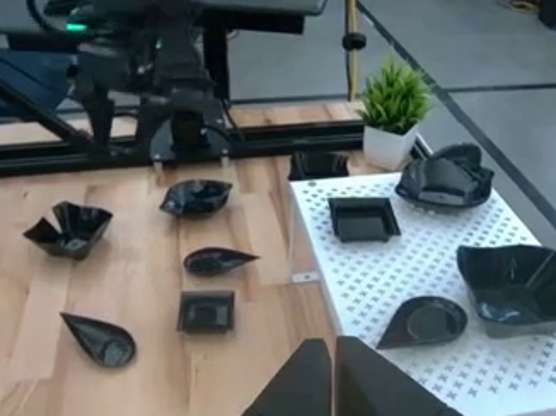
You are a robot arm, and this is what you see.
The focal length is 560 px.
the white perforated stand located at x=517, y=381 forward separation from the gripper tips along the tool axis	0.255 metres
the wavy-edged square black dish located at x=362, y=213 distance along gripper axis	0.434 metres
the wavy-edged square black dish located at x=362, y=213 left/right of gripper	right
lateral correction for the white perforated stand located at x=517, y=381	right
